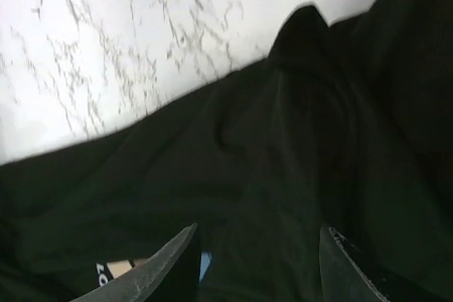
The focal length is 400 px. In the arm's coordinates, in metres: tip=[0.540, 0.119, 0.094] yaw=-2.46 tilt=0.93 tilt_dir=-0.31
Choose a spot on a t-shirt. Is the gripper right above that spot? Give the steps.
T-shirt: at (287, 141)
Going straight down, the gripper lands at: (326, 213)
Error right in the image ≈ -0.019 m
Error up in the image ≈ 0.035 m
Image right, in the arm's axes = (cos(yaw), sin(yaw)) = (cos(-2.46), sin(-2.46)) = (-0.777, -0.630)
Image up, in the arm's axes = (-sin(yaw), cos(yaw)) = (0.630, -0.777)
Move = error right * image right + error up * image up = -0.019 * (-0.777, -0.630) + 0.035 * (0.630, -0.777) = (0.037, -0.015) m
Target = tip + move = (0.540, 0.119) + (0.037, -0.015) = (0.577, 0.104) m
Length of the move = sqrt(0.037^2 + (-0.015)^2) = 0.040 m
Lined up (within 0.02 m)? 0.040 >= 0.02, so no
